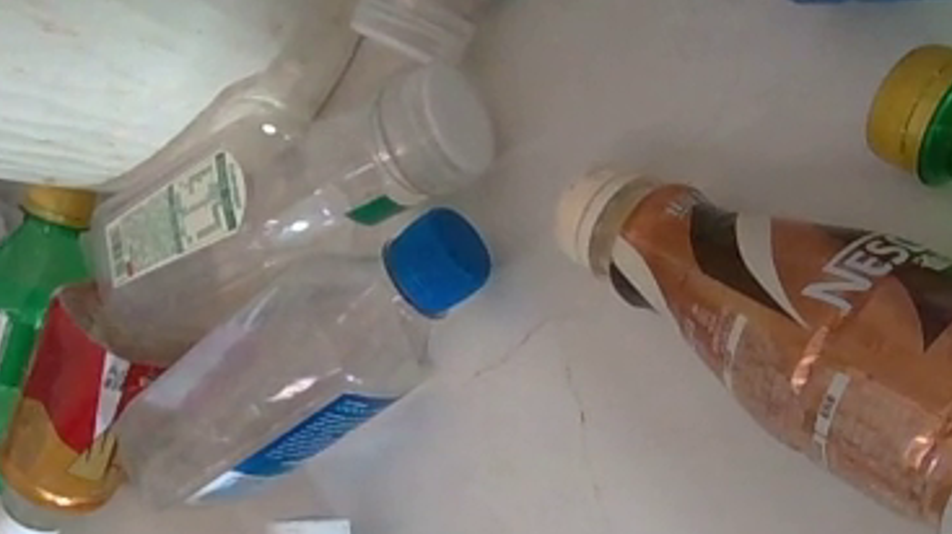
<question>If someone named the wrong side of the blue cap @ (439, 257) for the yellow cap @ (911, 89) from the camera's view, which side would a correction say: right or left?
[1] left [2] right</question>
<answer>[2] right</answer>
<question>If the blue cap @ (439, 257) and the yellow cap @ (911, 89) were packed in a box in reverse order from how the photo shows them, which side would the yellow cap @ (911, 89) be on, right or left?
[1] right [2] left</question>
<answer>[2] left</answer>
